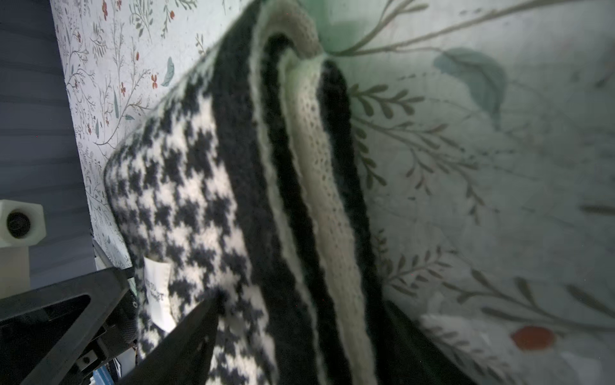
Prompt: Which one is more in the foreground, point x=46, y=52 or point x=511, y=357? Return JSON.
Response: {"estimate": "point x=511, y=357"}

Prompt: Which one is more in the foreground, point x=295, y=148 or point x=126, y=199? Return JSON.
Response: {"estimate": "point x=295, y=148"}

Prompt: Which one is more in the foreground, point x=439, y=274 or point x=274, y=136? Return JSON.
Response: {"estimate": "point x=274, y=136"}

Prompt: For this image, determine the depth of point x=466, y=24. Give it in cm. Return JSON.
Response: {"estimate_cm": 6.7}

